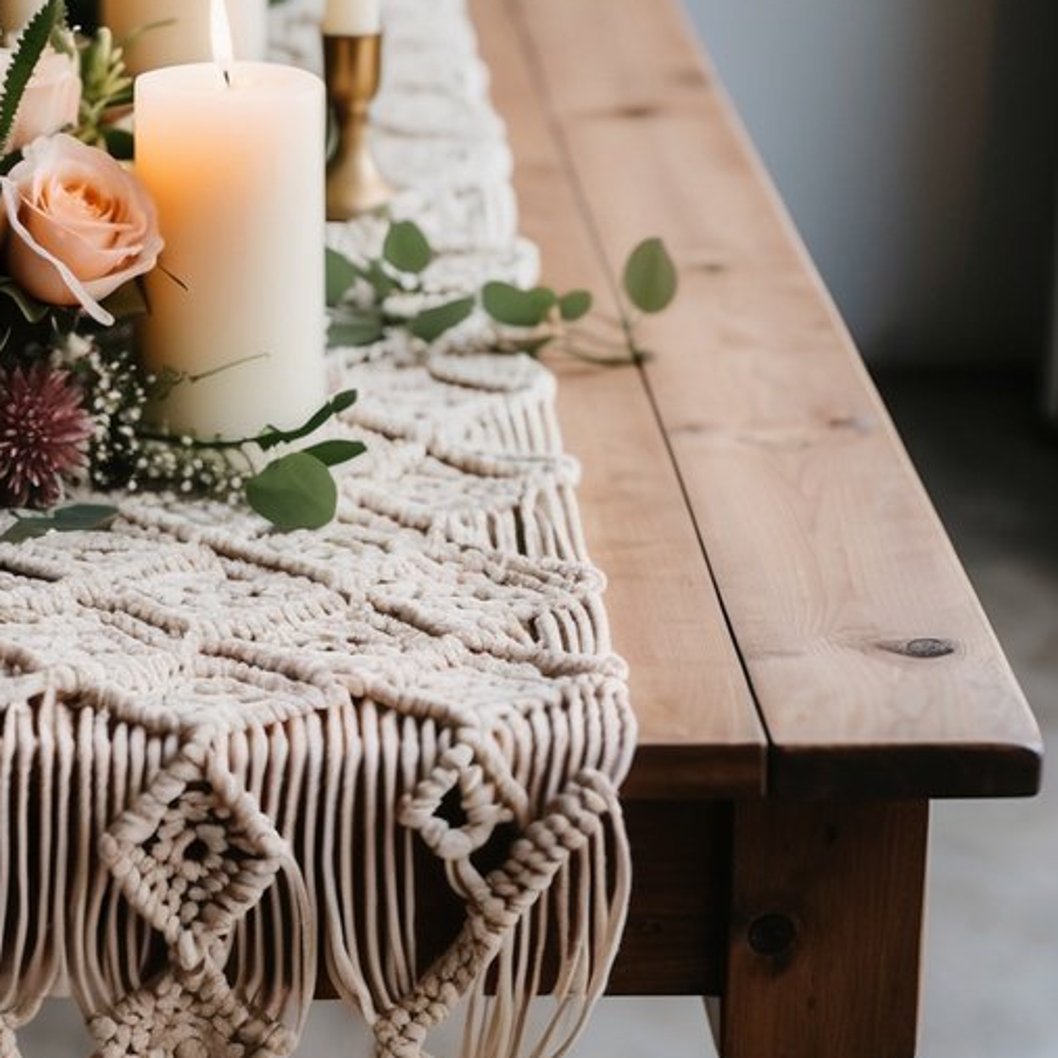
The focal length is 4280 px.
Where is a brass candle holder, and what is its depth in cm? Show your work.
Location: (351, 128)
Edges: (351, 34), (355, 215)
Apparent size = √((355 − 351)² + (215 − 34)²) = 181 px
True size ≈ 9.4 cm
Depth = focal length × true size / apparent size = 4280 × 9.4 / 181 = 222.3 cm
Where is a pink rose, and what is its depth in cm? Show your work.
Location: (74, 224)
Edges: (30, 149), (113, 320)
Apparent size = √((113 − 30)² + (320 − 149)²) = 190 px
True size ≈ 8.1 cm
Depth = focal length × true size / apparent size = 4280 × 8.1 / 190 = 182.5 cm
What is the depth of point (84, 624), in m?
1.721
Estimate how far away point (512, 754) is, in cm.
163.8
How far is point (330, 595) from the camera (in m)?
1.749
